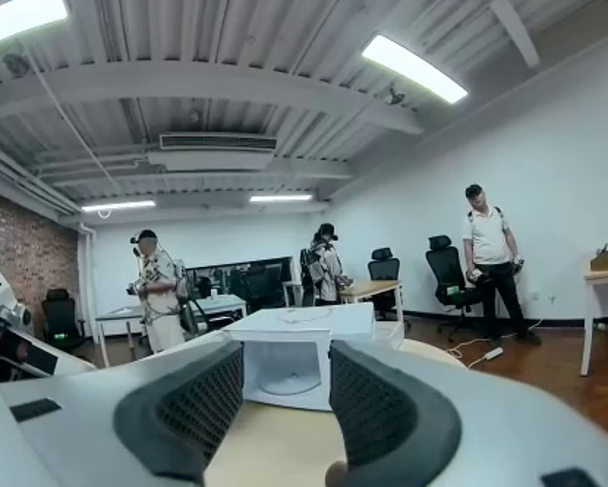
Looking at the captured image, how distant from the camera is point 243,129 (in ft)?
8.92

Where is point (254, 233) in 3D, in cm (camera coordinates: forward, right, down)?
(491.3, -112.7, -21.4)

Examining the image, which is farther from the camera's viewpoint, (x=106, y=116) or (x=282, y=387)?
(x=106, y=116)

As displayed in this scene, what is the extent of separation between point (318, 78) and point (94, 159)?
2.75m

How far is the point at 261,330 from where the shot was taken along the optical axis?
0.60 meters

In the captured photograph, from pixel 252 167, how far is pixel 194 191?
188.0 cm

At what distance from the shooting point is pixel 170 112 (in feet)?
6.67

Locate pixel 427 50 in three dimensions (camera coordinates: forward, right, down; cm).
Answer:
(164.1, 127.9, -191.3)

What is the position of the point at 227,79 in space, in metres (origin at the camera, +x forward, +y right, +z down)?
(1.628, -0.665, -1.467)

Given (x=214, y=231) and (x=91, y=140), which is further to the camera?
(x=214, y=231)

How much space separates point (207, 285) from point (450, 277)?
4.14 m

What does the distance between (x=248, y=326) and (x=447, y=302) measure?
8.424 ft

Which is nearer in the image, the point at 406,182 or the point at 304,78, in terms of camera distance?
the point at 304,78

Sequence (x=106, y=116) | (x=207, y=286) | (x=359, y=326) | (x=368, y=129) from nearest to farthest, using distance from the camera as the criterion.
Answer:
(x=359, y=326) < (x=106, y=116) < (x=368, y=129) < (x=207, y=286)

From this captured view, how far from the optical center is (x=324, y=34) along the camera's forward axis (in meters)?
1.46

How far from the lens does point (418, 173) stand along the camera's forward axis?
303.3 centimetres

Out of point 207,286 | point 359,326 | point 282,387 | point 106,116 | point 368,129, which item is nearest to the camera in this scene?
point 359,326

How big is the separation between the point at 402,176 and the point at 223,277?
155.13 inches

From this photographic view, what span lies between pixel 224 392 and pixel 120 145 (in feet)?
10.74

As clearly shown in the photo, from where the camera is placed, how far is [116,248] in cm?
371.0

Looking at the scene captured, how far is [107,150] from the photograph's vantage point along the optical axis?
6.682ft

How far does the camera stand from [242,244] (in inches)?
188.50

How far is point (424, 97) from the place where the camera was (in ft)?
8.04
